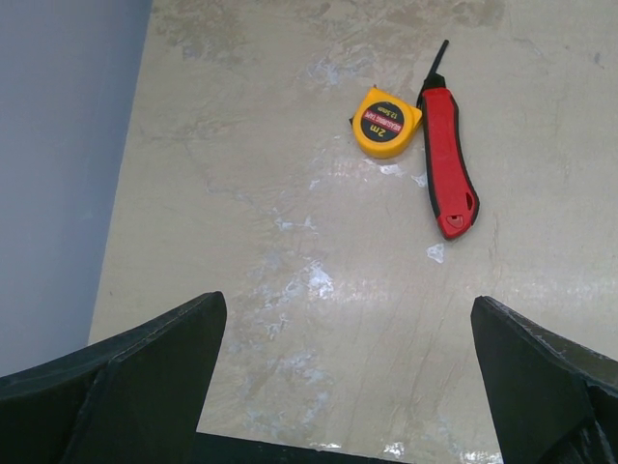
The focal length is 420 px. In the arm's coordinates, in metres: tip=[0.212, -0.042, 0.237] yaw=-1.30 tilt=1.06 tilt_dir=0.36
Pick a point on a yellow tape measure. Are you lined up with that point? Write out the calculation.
Yellow tape measure: pixel (387, 118)
Where the gripper would land if lowered vertically: (400, 316)
Gap right in the picture ≈ -0.008 m
Gap up in the picture ≈ 0.178 m
Picture right, in the arm's axes = (cos(yaw), sin(yaw)) = (cos(-1.30), sin(-1.30)) = (0.267, -0.964)
Picture up, in the arm's axes = (-sin(yaw), cos(yaw)) = (0.964, 0.267)
Move = gap right * picture right + gap up * picture up = -0.008 * (0.267, -0.964) + 0.178 * (0.964, 0.267) = (0.169, 0.055) m
Goal = tip + move = (0.212, -0.042) + (0.169, 0.055) = (0.381, 0.013) m
Length of the move = sqrt(0.169^2 + 0.055^2) = 0.178 m
Lined up (within 0.02 m)? 0.178 >= 0.02, so no
